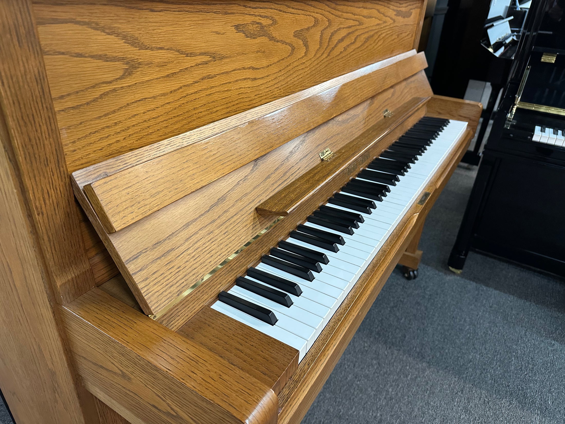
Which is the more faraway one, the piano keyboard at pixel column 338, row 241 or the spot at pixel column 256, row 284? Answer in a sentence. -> In this photo, of the piano keyboard at pixel column 338, row 241 and the spot at pixel column 256, row 284, the more distant one is the piano keyboard at pixel column 338, row 241.
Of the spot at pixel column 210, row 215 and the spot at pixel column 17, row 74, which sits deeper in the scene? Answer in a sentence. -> Checking the spot at pixel column 210, row 215 against the spot at pixel column 17, row 74, the farther from the camera turns out to be the spot at pixel column 210, row 215.
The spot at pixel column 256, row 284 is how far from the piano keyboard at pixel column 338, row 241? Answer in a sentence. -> Between the piano keyboard at pixel column 338, row 241 and the spot at pixel column 256, row 284, the distance is 30.4 centimeters.
